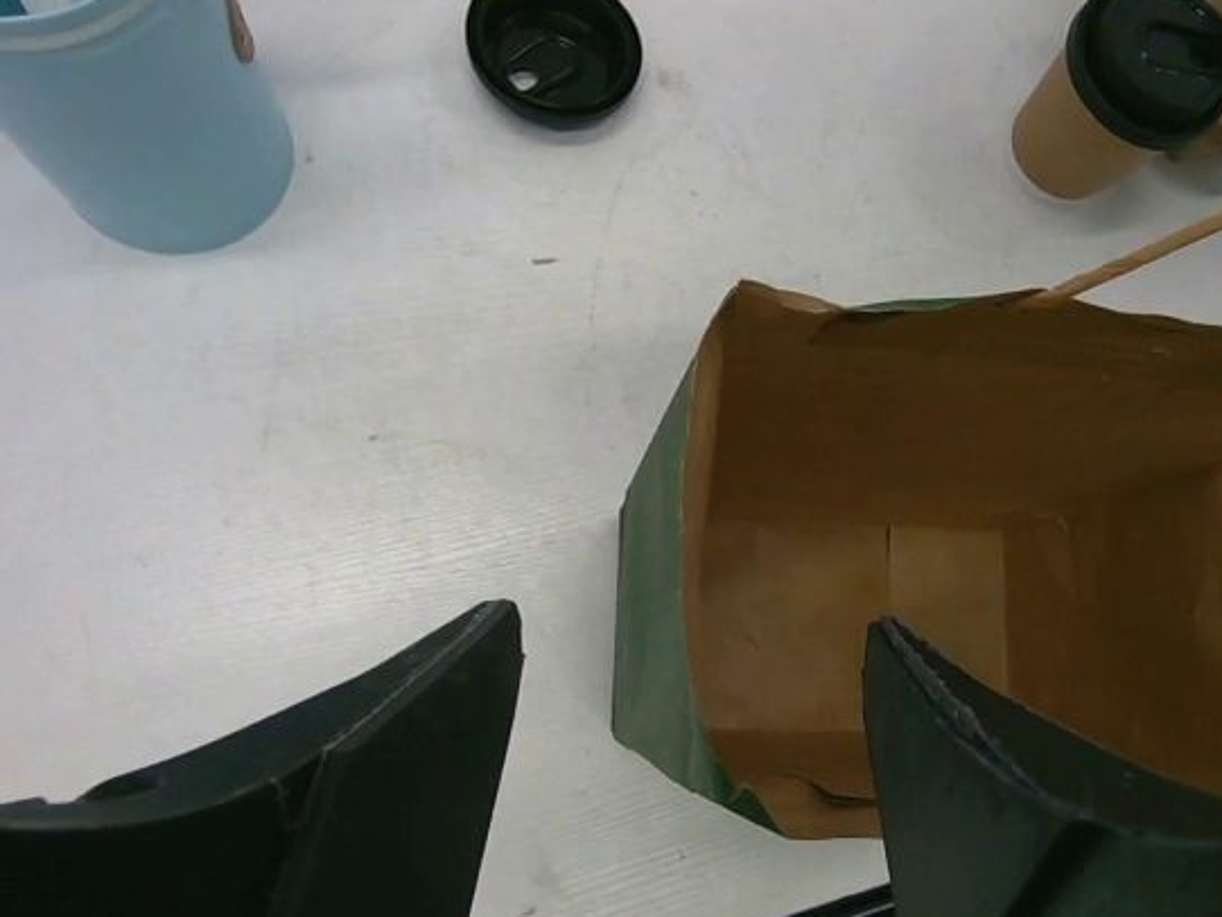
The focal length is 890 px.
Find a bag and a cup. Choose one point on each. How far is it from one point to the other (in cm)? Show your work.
Bag: at (1166, 527), depth ≈ 34.0 cm
Cup: at (1137, 84), depth ≈ 42.2 cm
Offset in the image plane ≈ 21.4 cm
Depth offset = 42.2 − 34.0 = 8.2 cm
Total distance = √(offset in the image plane² + depth offset²) = √(21.4² + 8.2²) = 22.9 cm
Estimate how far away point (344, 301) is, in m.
0.430
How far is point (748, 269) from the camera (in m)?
0.478
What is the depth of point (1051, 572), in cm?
42.4
